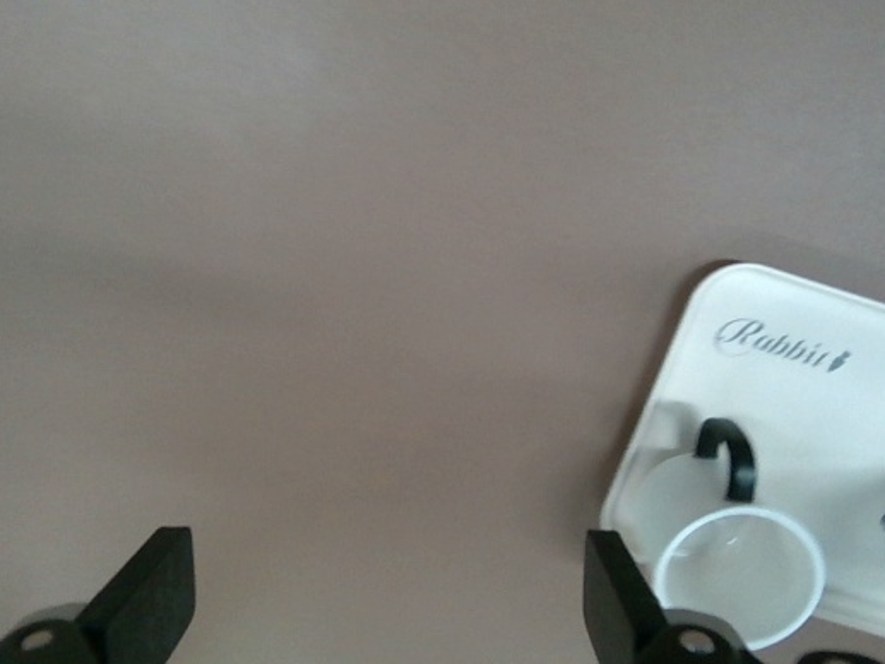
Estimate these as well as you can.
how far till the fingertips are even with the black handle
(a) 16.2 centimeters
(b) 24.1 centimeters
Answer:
b
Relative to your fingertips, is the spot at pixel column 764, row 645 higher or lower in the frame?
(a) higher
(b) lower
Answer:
b
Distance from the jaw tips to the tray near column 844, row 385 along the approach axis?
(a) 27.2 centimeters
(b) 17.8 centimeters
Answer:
a
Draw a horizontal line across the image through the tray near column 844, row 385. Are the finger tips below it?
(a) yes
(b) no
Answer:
a
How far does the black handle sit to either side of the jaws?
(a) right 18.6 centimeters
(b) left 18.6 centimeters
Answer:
a
